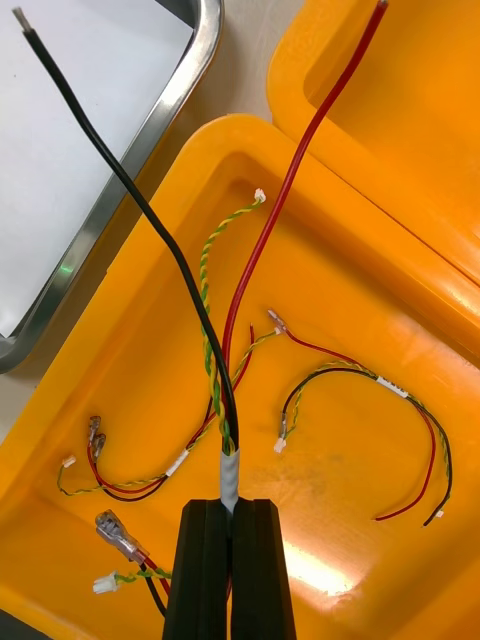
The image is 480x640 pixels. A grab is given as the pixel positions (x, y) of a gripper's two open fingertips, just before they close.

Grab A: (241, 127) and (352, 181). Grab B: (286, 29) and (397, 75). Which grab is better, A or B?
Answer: A

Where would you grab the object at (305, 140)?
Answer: [[272, 133], [328, 164]]

